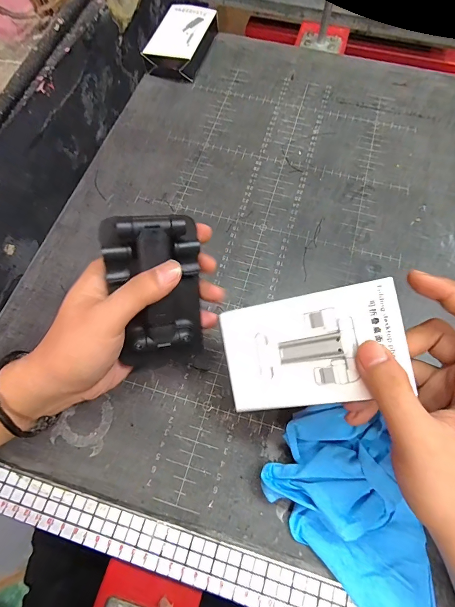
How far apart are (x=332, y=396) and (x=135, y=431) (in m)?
0.174

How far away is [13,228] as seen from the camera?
657 mm

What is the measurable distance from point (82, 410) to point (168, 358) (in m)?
0.088

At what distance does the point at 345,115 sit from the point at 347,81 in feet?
0.206

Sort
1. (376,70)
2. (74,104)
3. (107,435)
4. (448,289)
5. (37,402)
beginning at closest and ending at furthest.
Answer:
(448,289) → (37,402) → (107,435) → (376,70) → (74,104)

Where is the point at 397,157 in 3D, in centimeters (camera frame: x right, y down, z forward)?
(20.9, -17.9, 39.5)

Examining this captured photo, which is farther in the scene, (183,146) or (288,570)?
(183,146)

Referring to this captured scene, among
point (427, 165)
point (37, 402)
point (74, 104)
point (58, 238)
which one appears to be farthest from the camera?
point (74, 104)

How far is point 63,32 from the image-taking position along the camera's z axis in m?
0.673

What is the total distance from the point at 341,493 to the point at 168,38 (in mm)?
559

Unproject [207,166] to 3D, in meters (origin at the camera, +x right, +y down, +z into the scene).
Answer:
(-0.025, -0.166, 0.394)

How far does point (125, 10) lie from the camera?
81.3 centimetres

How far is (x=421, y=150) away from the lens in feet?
1.302

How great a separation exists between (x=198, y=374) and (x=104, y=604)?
0.620 feet

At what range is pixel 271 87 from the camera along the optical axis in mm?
446

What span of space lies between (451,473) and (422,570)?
14.0 centimetres

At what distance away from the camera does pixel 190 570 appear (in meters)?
0.237

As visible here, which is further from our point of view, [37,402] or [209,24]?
[209,24]

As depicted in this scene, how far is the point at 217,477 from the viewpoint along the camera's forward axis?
26.2 centimetres

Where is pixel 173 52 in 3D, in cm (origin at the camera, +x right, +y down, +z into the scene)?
(-7.1, -33.1, 43.1)

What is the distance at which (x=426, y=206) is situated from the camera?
0.364m

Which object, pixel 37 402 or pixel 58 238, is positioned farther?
pixel 58 238

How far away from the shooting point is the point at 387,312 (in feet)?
0.609
